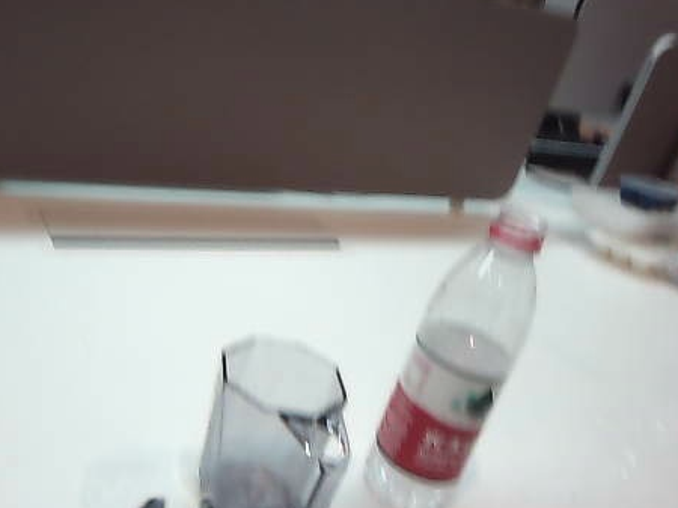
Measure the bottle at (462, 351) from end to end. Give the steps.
Physical size ≈ 22.2 cm
Edges: (391, 505), (527, 213)
Size in pixels = √((527 - 391)² + (505 - 213)²) = 322 px
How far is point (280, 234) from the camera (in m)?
0.885
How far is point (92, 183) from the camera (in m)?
0.847
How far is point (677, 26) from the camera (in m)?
1.509
